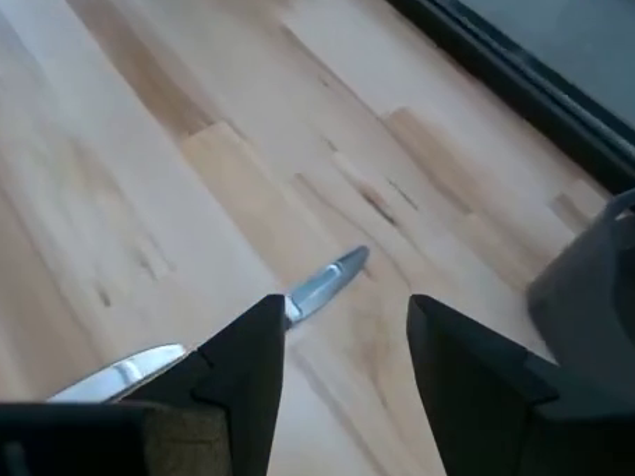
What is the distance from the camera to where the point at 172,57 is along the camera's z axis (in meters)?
0.33

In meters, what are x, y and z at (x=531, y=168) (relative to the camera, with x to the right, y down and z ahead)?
(0.148, -0.049, 0.316)

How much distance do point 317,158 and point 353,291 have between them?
0.10 m

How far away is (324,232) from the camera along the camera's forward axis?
27.2 centimetres

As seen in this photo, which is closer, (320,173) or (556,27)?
(320,173)

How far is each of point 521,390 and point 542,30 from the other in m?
2.21

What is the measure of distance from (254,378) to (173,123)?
0.26m

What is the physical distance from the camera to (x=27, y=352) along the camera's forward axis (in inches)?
8.60

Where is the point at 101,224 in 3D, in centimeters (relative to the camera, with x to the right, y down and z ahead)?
(-12.4, -0.8, 25.7)

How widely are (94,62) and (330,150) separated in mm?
180

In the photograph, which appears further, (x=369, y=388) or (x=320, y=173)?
(x=320, y=173)

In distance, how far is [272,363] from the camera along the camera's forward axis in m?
0.09

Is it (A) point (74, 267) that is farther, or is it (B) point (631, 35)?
(B) point (631, 35)

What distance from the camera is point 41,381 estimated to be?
0.699ft

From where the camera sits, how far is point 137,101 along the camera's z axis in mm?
304

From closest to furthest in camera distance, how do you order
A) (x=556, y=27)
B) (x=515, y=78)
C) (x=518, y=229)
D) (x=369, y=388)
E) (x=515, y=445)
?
(x=515, y=445), (x=369, y=388), (x=518, y=229), (x=515, y=78), (x=556, y=27)

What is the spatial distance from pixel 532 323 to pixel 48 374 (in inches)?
10.10

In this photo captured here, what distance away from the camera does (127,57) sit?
322mm

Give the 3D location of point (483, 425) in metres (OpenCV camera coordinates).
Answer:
(0.026, 0.029, 0.070)

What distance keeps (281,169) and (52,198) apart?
137 mm

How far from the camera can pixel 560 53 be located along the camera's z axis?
1.81 m

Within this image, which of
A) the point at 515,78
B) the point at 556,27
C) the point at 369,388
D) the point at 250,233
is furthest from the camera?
the point at 556,27

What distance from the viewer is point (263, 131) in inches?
11.95
